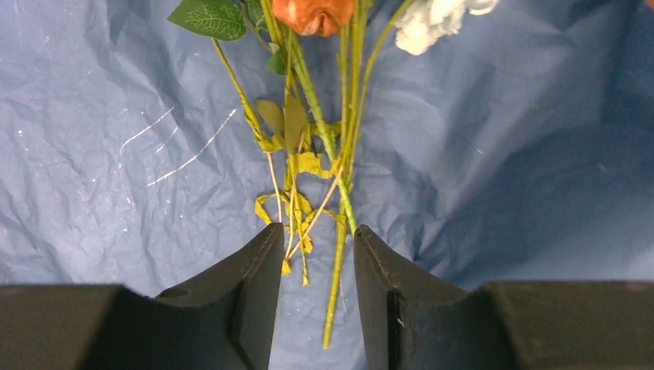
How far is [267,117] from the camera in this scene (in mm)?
215

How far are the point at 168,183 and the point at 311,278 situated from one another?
0.447 ft

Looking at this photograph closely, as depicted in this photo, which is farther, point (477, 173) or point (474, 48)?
point (477, 173)

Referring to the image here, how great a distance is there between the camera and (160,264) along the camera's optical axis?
27.0 centimetres

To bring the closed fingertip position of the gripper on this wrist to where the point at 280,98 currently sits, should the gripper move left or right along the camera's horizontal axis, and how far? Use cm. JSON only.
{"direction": "left", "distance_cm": 2.6}

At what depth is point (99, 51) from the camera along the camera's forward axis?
0.207m

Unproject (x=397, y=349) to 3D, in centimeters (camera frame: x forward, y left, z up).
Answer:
(6.3, -1.4, -3.1)

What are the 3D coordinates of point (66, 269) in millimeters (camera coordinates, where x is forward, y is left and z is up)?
(254, 198, -62)

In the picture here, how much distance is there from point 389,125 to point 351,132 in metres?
0.032

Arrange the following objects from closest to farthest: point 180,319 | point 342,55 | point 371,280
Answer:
1. point 180,319
2. point 371,280
3. point 342,55

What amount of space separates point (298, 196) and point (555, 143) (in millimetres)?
168

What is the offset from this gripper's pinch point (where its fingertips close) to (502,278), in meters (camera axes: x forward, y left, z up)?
(0.029, -0.100, -0.030)

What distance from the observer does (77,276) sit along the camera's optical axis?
258mm

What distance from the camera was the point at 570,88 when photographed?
7.64 inches

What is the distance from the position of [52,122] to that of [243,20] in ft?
0.472

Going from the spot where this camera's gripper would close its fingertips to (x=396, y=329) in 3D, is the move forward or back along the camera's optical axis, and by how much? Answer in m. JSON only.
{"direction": "back", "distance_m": 0.087}

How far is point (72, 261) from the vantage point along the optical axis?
252mm

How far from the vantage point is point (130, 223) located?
25.2 centimetres

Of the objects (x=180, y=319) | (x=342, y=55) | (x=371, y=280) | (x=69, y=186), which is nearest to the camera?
(x=180, y=319)

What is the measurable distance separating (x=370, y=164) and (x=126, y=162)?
0.571ft

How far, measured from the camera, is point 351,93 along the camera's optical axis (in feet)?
0.693

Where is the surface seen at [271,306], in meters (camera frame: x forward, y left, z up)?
(0.115, 0.018, -0.040)

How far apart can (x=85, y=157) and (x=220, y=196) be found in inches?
3.65

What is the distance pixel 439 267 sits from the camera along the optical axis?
23.8 centimetres

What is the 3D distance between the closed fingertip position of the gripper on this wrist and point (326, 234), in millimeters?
117

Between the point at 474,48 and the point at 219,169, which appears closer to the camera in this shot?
the point at 474,48

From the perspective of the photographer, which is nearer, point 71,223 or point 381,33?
point 381,33
